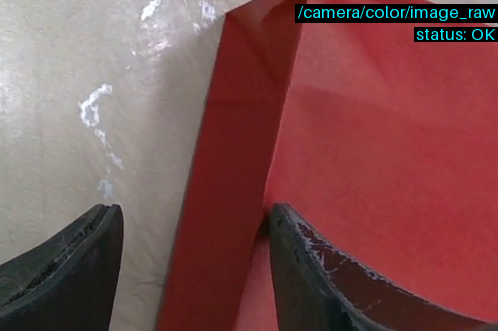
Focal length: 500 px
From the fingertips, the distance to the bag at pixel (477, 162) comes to 112 mm.
